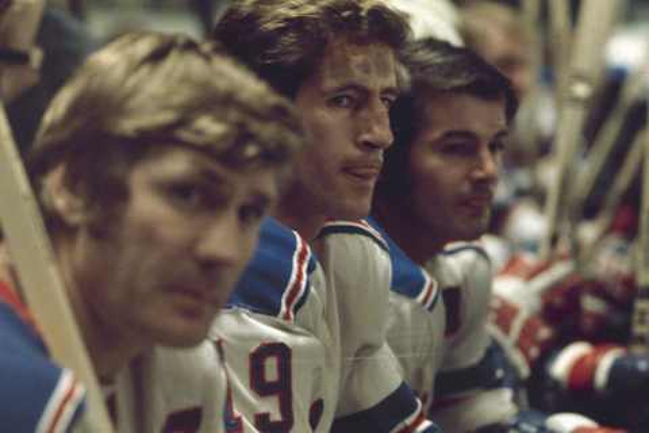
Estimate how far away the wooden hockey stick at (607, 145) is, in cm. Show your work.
Opposite edges: (640, 71), (573, 202)
Actual size ≈ 27.1 cm
Size in pixels = sqrt((640 - 573)^2 + (202 - 71)^2) = 147 px
Focal length ≈ 2460 px
Distance = focal length * actual size / size in pixels = 2460 * 27.1 / 147 = 453.5 cm
